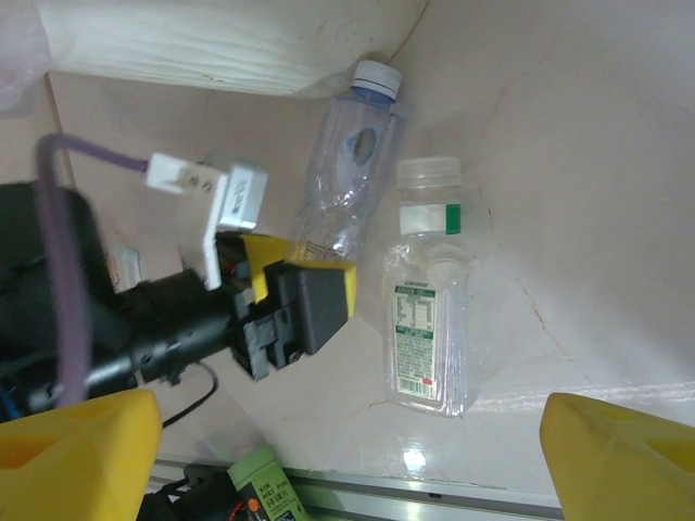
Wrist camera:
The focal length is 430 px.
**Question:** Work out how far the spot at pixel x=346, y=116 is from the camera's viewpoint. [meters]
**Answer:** Close to 0.295 m.

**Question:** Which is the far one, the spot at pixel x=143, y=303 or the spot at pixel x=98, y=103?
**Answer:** The spot at pixel x=98, y=103 is deeper.

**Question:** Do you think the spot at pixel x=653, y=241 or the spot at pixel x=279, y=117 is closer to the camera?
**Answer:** The spot at pixel x=653, y=241 is closer.

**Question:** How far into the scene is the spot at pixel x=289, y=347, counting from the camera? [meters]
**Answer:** Looks like 0.264 m.

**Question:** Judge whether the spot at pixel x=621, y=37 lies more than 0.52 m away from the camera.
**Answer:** no

